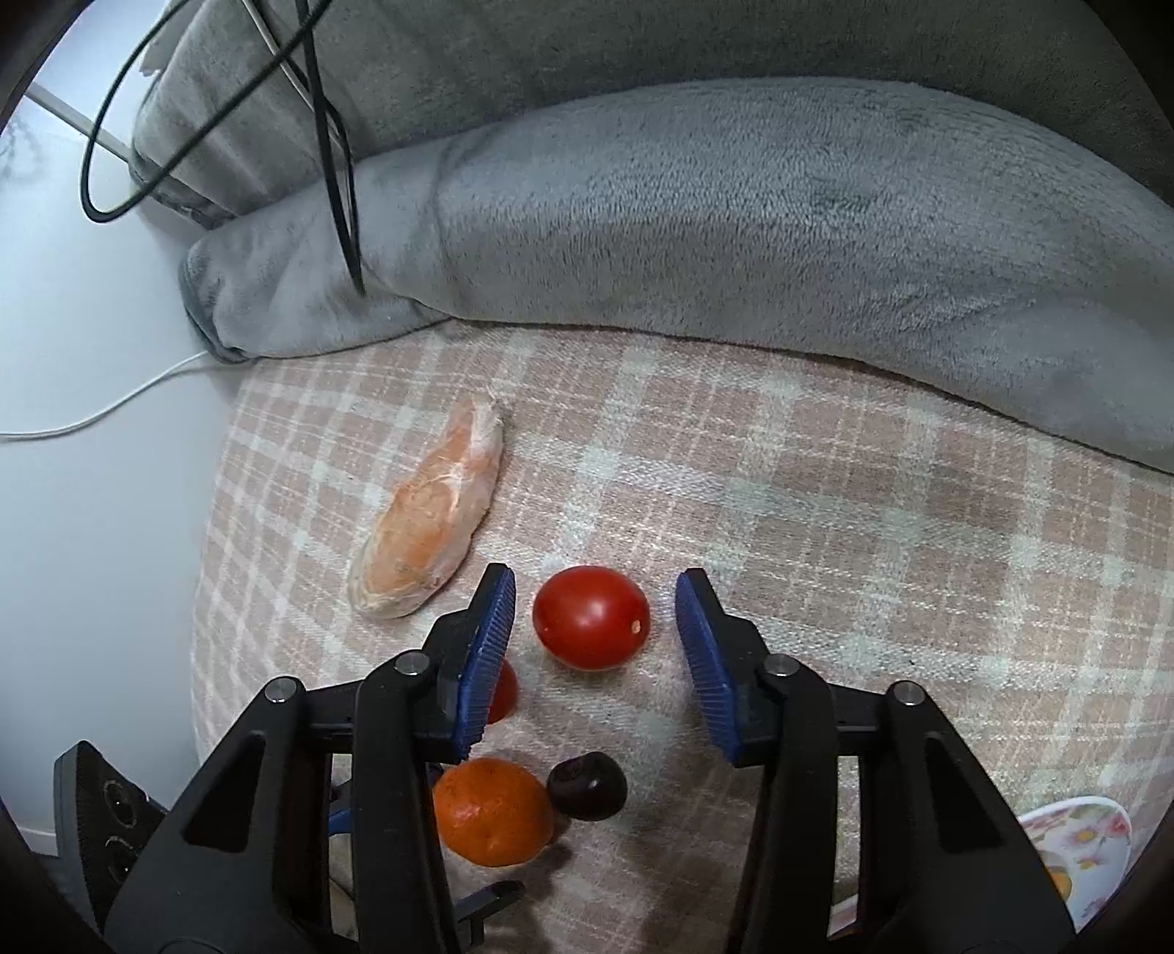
> What would you say the width of the red tomato at pixel [588, 610] is? Report lengths in centimeters.
3 cm wide.
> How far is the red tomato at pixel [588, 610] from me, looking through this camera? Report lengths in centimeters.
11 cm.
> Tell me how far into the scene the large orange at pixel [495, 816] sits, measured from the camera. Report lengths in centimeters.
Close to 10 cm.
